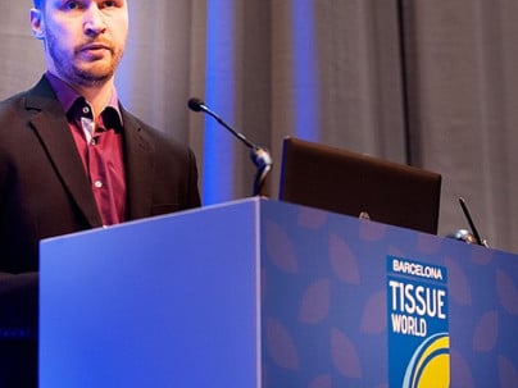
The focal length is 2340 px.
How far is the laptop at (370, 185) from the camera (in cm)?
372.9
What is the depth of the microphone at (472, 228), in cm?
391.6
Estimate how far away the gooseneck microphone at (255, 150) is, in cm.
340.4
